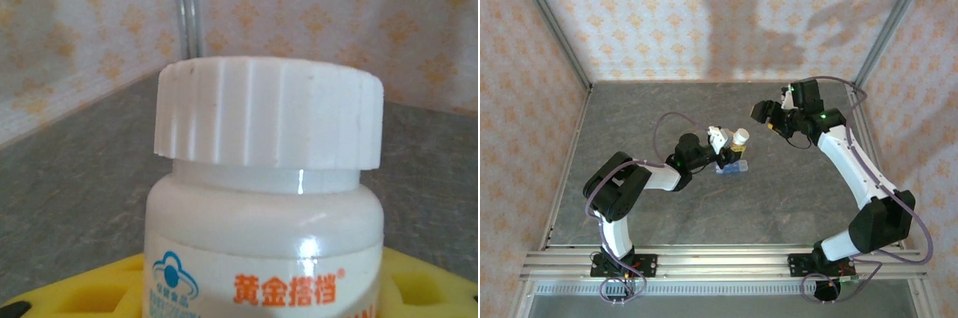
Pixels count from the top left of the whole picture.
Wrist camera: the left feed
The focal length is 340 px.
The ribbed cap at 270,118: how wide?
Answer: 1.7 cm
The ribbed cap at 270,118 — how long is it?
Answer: 4.2 cm
